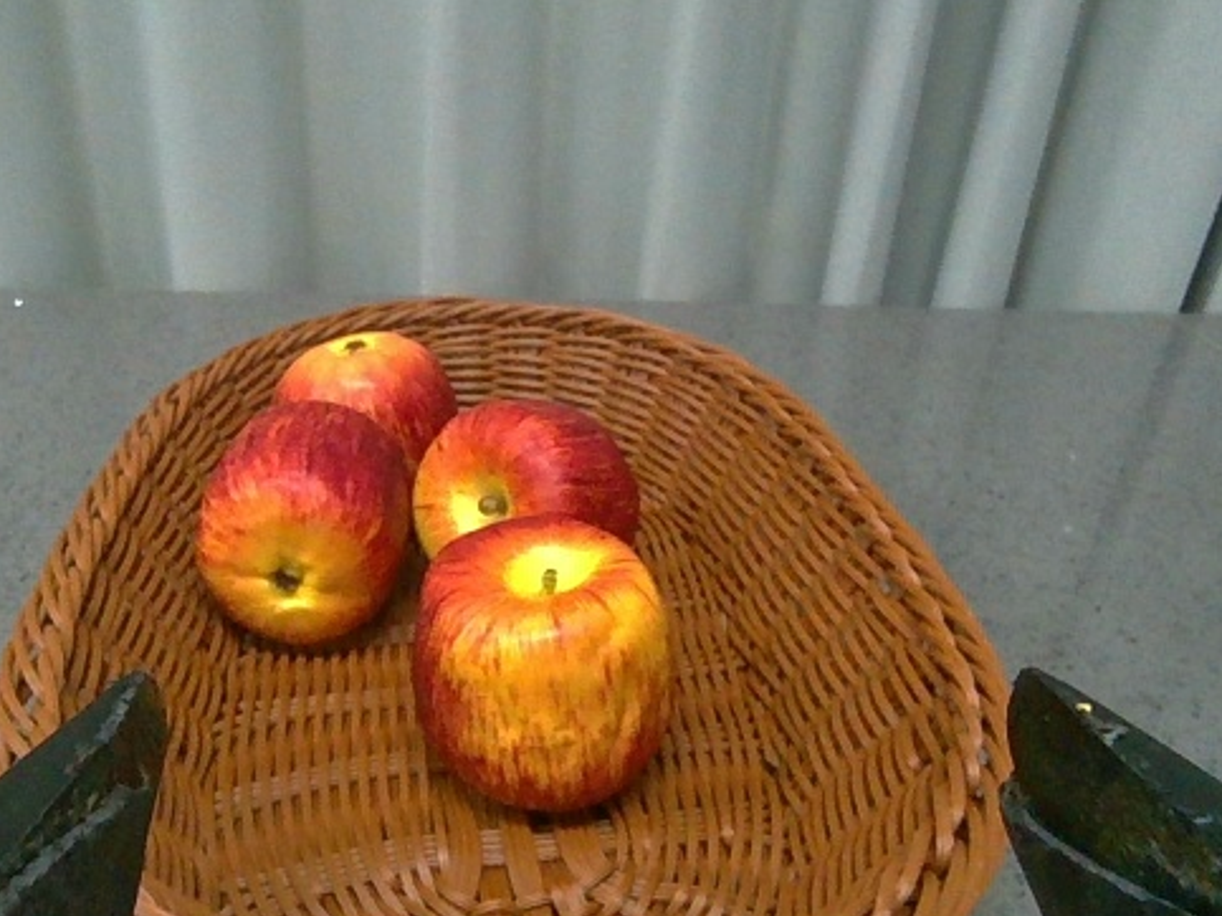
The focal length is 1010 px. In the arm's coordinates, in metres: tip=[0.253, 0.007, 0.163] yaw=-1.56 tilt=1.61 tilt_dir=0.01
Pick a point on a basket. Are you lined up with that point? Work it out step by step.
Basket: pixel (858, 692)
Going straight down, the gripper lands: below the image
Gap right in the image ≈ 0.093 m
Gap up in the image ≈ 0.129 m
Image right, in the arm's axes = (cos(yaw), sin(yaw)) = (cos(-1.56), sin(-1.56)) = (0.011, -1.000)
Image up, in the arm's axes = (-sin(yaw), cos(yaw)) = (1.000, 0.011)
Move = gap right × image right + gap up × image up = 0.093 × (0.011, -1.000) + 0.129 × (1.000, 0.011) = (0.130, -0.092) m
Target = tip + move = (0.253, 0.007) + (0.130, -0.092) = (0.383, -0.085) m
Length of the move = √(0.130² + (-0.092)²) = 0.159 m
Lined up (within 0.02 m)? 0.159 ≥ 0.02, so no
